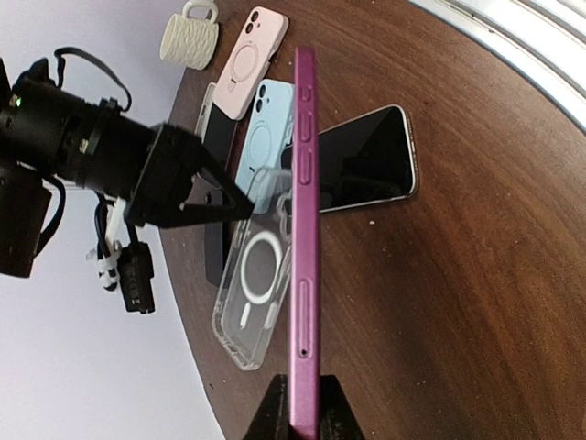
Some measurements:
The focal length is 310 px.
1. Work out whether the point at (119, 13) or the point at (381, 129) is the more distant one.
point at (119, 13)
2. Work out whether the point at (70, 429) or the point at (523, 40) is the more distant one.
point at (70, 429)
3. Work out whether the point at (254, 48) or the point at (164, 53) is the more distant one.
point at (164, 53)
